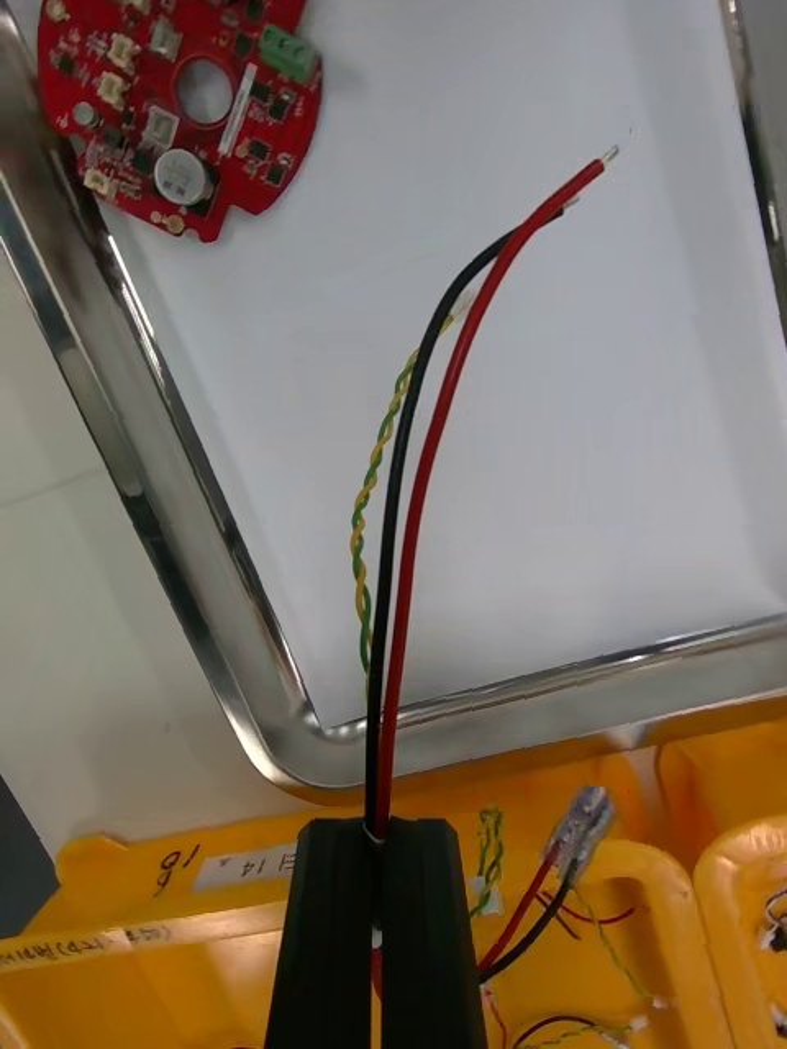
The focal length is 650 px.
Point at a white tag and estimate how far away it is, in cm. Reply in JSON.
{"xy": [279, 861], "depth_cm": 27.6}
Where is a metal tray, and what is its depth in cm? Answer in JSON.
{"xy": [671, 282], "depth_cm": 21.6}
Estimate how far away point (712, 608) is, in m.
0.250
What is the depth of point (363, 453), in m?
0.248
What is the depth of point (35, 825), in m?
0.337
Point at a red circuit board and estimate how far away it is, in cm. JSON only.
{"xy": [115, 77], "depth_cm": 20.3}
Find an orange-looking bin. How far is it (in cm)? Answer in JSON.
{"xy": [195, 938], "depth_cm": 25.2}
